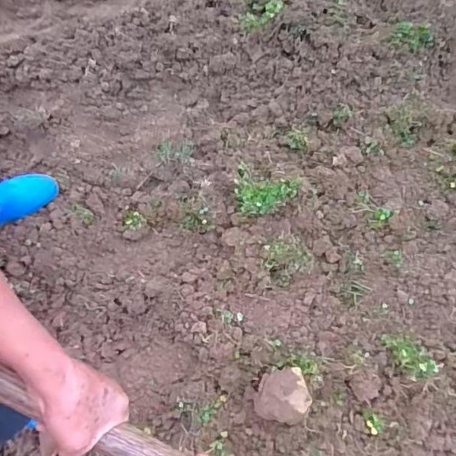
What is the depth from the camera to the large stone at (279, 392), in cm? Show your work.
Opposite edges: (253, 399), (312, 399)
Physical span parallel to the image plane ≈ 11.5 cm
Span in the image = 312 − 253 = 59 px
Focal length ≈ 440 px
Depth = focal length × physical span / span in the image = 440 × 11.5 / 59 = 85.8 cm
